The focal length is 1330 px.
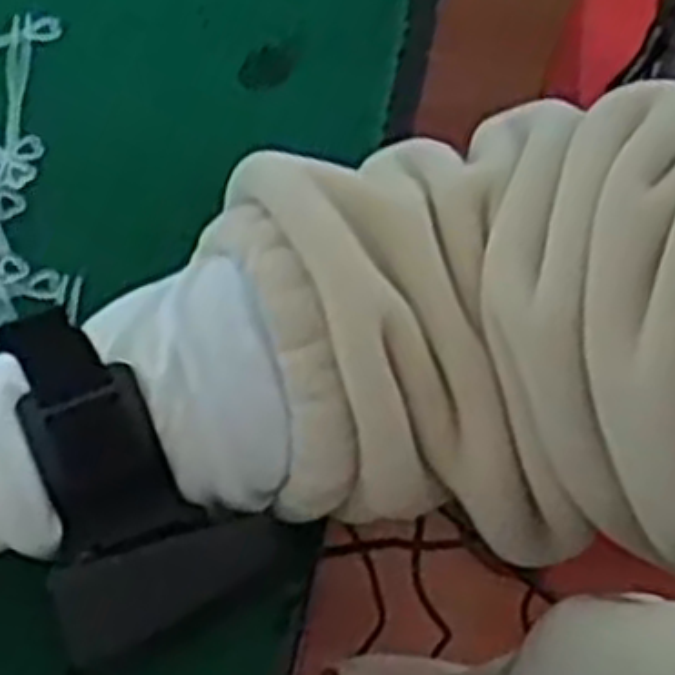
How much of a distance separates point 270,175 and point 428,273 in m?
0.06

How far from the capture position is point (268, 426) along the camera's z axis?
1.301 ft

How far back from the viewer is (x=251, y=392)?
390mm

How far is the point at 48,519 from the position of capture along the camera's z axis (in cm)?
38.3

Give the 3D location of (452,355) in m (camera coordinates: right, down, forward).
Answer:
(0.033, 0.006, 0.393)

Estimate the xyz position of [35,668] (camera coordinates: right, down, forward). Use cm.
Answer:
(-9.3, 10.2, 40.0)

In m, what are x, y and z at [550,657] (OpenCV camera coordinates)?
(0.065, 0.097, 0.400)

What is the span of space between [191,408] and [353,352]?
0.166 ft

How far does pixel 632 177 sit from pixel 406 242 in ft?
0.23

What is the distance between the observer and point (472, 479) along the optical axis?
1.344 ft

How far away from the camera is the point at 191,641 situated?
1.351ft

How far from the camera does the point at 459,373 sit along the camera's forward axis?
395mm

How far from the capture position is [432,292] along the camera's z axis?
1.282 ft

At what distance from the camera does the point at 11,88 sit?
0.53 m

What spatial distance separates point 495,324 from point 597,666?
0.10 m

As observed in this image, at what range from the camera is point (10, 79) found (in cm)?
53.5
